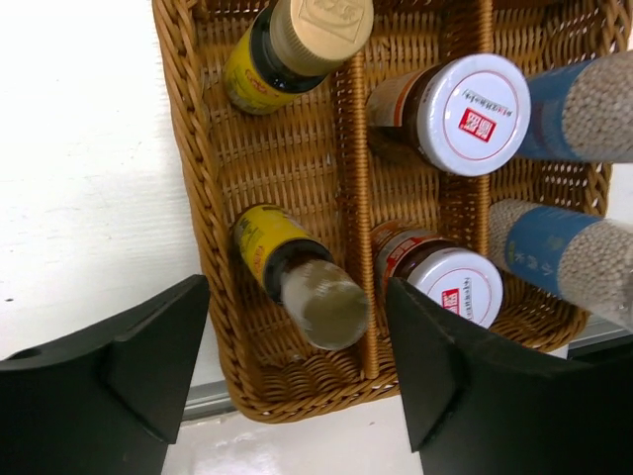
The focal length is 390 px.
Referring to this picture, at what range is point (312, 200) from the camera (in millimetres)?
292

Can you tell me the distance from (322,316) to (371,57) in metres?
0.206

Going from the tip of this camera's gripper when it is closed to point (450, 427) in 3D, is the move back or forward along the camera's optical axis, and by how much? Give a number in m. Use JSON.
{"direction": "back", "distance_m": 0.069}

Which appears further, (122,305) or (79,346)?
(122,305)

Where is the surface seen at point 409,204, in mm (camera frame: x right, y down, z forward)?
(81, -30, 311)

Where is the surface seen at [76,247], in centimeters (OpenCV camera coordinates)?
(-16.1, 0.5, 26.7)

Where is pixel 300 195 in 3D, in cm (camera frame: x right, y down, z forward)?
(-0.6, -3.4, 28.6)

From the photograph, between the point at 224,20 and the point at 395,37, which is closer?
the point at 224,20

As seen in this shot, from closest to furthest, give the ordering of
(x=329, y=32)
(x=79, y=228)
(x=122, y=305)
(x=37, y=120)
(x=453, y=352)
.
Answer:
(x=453, y=352), (x=329, y=32), (x=37, y=120), (x=79, y=228), (x=122, y=305)

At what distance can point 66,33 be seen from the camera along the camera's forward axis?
0.233 metres

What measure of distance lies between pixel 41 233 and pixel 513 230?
33.3 centimetres

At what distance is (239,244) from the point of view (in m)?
0.251

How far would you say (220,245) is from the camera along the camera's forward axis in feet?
0.755

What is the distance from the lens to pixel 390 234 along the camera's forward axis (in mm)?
280

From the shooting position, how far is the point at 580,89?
0.208 m

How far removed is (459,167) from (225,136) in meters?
0.152

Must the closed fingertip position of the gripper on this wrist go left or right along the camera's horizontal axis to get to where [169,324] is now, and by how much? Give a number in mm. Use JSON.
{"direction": "left", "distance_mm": 35}

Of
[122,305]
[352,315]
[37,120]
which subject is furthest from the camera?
[122,305]

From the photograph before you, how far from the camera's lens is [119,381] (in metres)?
0.083

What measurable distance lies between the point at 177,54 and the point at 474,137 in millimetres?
160

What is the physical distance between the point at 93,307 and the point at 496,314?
0.275m

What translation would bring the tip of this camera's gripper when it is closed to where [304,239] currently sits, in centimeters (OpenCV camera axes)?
(0.3, -1.7, 4.4)

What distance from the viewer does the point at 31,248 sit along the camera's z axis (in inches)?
10.24

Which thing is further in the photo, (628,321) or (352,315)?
(628,321)

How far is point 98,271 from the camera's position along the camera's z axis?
275 mm

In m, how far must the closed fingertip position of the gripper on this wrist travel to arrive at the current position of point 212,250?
0.099
